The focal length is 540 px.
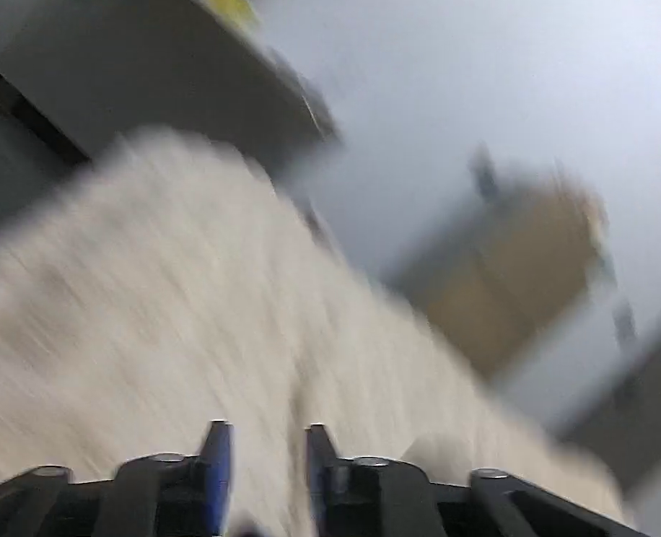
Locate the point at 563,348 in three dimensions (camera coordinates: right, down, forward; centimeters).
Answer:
(97.3, 31.3, 209.9)

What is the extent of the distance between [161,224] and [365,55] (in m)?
1.508

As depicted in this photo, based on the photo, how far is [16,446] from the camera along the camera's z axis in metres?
0.175

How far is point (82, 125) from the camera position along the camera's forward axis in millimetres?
1707

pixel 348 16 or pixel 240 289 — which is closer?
pixel 240 289

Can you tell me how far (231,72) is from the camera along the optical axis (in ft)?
5.610

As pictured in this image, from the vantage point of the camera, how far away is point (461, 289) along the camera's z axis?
158.1 centimetres

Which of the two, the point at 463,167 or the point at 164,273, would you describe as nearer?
the point at 164,273

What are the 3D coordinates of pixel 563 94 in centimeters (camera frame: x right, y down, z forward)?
(88.4, -65.8, 183.9)

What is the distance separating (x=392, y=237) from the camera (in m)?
1.917

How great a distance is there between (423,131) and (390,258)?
46.5cm

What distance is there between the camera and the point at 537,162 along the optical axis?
1.896m

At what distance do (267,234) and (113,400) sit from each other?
52.5 cm

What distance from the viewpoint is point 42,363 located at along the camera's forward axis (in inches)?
8.87

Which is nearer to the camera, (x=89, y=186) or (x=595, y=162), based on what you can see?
(x=89, y=186)

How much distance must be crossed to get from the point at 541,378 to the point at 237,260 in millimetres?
1905

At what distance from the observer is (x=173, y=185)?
1.795 ft
